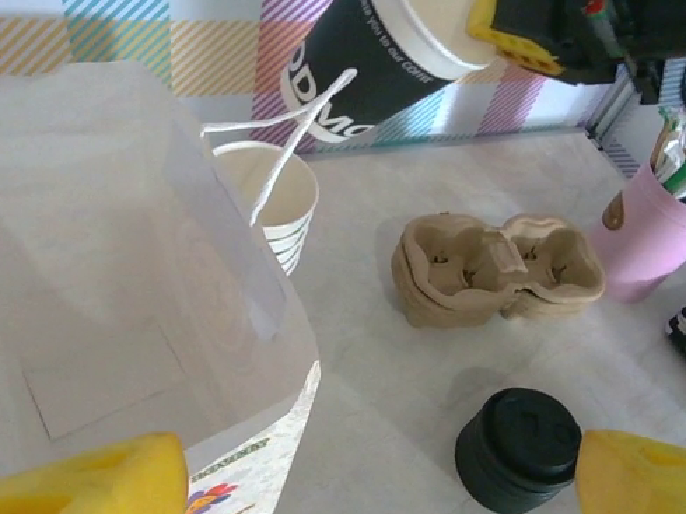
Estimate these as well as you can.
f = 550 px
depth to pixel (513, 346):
57.7 cm.
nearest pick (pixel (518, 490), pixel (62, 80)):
Pixel (62, 80).
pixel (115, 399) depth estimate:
46.1 cm.
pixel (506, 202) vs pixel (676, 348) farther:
Pixel (506, 202).
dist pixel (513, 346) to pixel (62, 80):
47.2 cm.
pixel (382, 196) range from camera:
67.8 cm.
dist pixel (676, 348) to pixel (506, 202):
27.1 cm.
